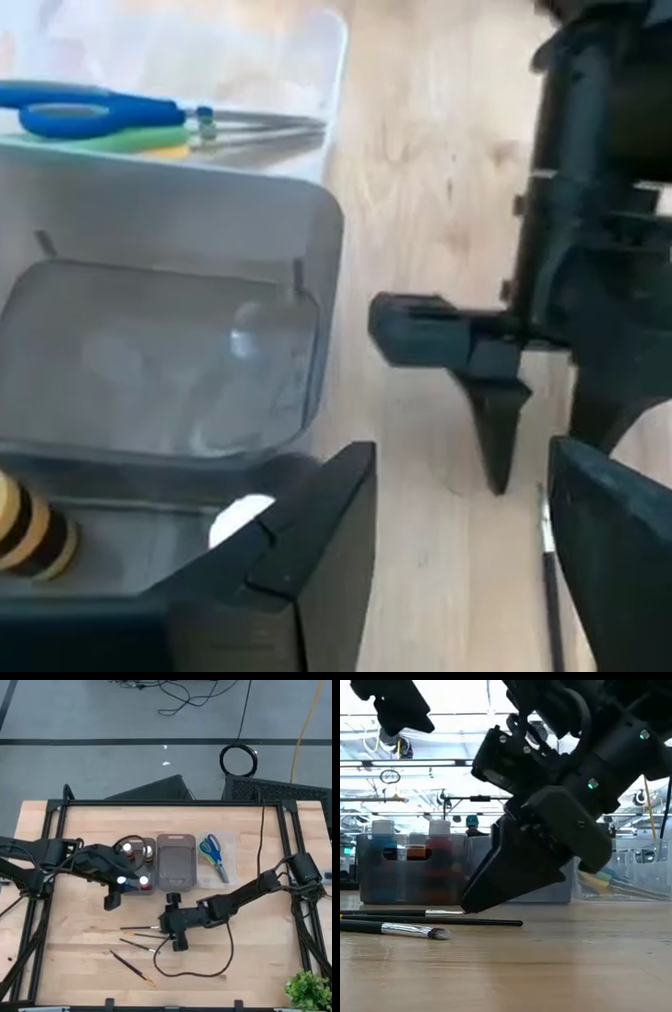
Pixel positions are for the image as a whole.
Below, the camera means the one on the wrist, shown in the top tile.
The forward distance from the fingertips along the tool axis to the empty grey tray at <90, 328> is 0.23m.
The left/right gap between the gripper fingers and the empty grey tray at <90, 328> measures 0.18m left.
